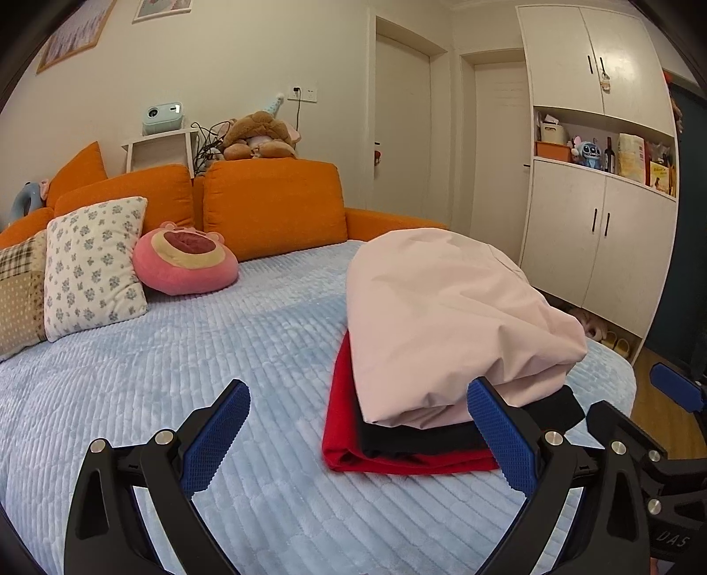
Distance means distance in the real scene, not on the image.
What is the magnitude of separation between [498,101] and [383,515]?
3056mm

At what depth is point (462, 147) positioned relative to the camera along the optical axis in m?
2.139

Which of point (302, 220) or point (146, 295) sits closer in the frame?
point (146, 295)

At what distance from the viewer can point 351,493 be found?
21.6 centimetres

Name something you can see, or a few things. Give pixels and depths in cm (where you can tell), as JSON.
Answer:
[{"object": "pale pink garment", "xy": [442, 318]}, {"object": "light blue bed", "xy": [177, 376], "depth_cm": 34.3}, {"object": "pink plush cushion", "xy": [186, 265], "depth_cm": 63.7}, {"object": "floral pillow", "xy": [93, 260]}]

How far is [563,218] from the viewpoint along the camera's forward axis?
134.2cm

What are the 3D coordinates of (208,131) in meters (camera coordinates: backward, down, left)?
(-0.922, -0.798, 0.679)

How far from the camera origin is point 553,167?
1.282 m

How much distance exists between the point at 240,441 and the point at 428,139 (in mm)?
2765

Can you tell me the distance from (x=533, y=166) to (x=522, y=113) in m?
0.880

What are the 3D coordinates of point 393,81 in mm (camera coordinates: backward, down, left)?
(-1719, -1907, -319)

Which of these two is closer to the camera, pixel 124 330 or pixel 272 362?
pixel 272 362

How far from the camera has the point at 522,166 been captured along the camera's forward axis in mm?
1904

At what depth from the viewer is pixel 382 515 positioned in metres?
0.192

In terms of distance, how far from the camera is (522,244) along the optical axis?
5.522 ft

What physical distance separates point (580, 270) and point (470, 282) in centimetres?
172.2

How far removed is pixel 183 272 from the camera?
24.95 inches

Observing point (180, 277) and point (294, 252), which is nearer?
point (180, 277)
